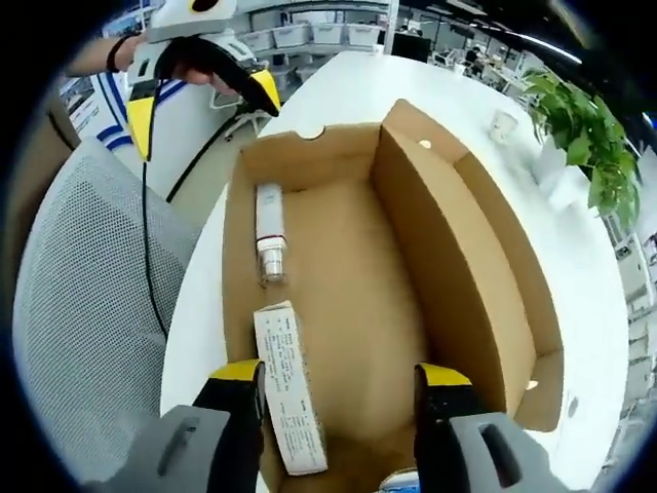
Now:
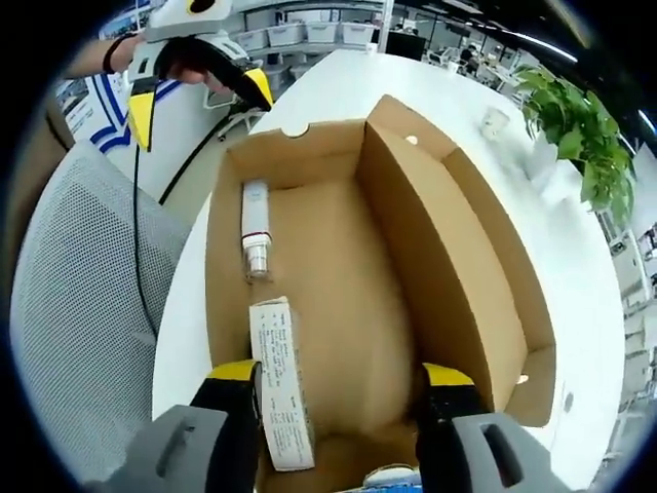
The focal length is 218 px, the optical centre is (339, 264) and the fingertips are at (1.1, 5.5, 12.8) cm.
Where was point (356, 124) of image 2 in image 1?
[371, 128]
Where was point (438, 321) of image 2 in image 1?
[453, 326]
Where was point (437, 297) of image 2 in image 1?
[453, 301]
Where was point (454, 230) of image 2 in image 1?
[467, 233]
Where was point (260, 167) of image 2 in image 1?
[268, 169]
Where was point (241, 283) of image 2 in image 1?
[255, 287]
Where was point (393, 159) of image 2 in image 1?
[409, 163]
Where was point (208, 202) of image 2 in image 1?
[223, 204]
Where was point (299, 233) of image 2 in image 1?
[313, 236]
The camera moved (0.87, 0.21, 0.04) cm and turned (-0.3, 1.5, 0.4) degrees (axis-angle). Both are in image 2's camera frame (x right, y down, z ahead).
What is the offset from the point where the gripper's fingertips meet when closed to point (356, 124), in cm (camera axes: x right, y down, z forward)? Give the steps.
In image 1: (371, 128)
Lens distortion: too large to triangulate
Estimated depth: about 19.5 cm
Right of the camera: about 1.8 cm
Down from the camera: about -14.8 cm
Offset = (right, down, depth) - fingertips = (1.8, -14.8, 19.5) - (1.1, 5.5, 12.8) = (0.7, -20.3, 6.7) cm
Would closing now pinch that exact spot? no
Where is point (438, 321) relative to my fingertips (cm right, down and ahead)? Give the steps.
In image 1: (453, 326)
Lens distortion: too large to triangulate
Estimated depth: about 15.3 cm
Right of the camera: about 7.7 cm
Down from the camera: about 4.5 cm
Offset = (right, down, depth) - fingertips = (7.7, 4.5, 15.3) - (1.1, 5.5, 12.8) = (6.6, -1.0, 2.5) cm
Would closing now pinch that exact spot? no
